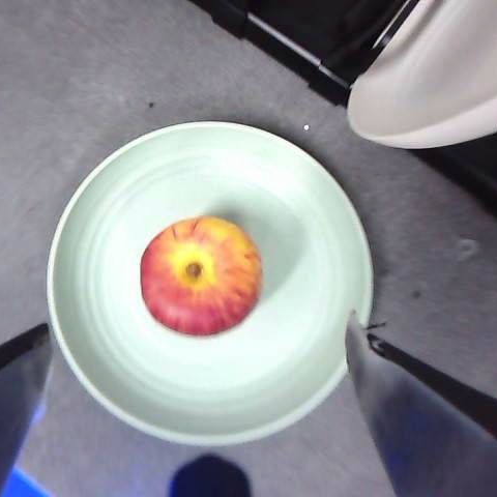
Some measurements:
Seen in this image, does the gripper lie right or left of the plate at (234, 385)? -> left
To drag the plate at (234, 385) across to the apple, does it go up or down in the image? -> up
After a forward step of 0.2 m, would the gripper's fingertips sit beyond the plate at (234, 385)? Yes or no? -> yes
